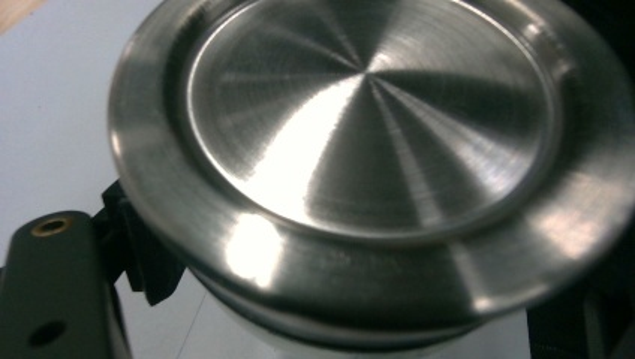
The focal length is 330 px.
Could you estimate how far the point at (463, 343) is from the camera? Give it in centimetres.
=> 19.7 cm
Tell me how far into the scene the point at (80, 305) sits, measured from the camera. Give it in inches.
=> 2.2 in
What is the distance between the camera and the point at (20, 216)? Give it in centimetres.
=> 22.3 cm
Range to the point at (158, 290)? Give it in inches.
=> 3.5 in
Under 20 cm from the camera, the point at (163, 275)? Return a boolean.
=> true
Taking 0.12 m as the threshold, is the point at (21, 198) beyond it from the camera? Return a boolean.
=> true
